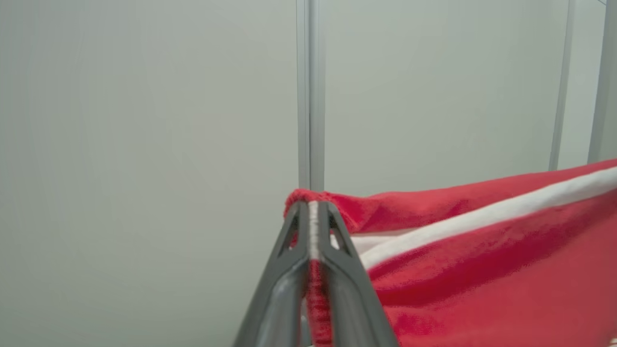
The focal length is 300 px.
1. Camera distance of the point at column 94, row 59, in centimeters? Reply in plain English.
It's roughly 49.3 cm from the lens.
2. Camera distance of the point at column 534, row 123, in centimeters? Reply in plain English.
It's roughly 102.5 cm from the lens.
3. Camera distance of the point at column 449, row 67, in centimeters? Reply in plain English.
It's roughly 82.9 cm from the lens.
4. Camera distance of the point at column 404, row 84, in centimeters? Reply in plain English.
It's roughly 77.3 cm from the lens.
5. Camera distance of the point at column 471, row 46, in centimeters? Reply in plain English.
It's roughly 85.1 cm from the lens.
6. Camera distance of the point at column 169, row 335, in centimeters? Reply in plain English.
It's roughly 59.6 cm from the lens.
7. Report the depth value at the point at column 193, row 284. Use centimeters. Reply in plain English.
Estimated at 60.9 cm.
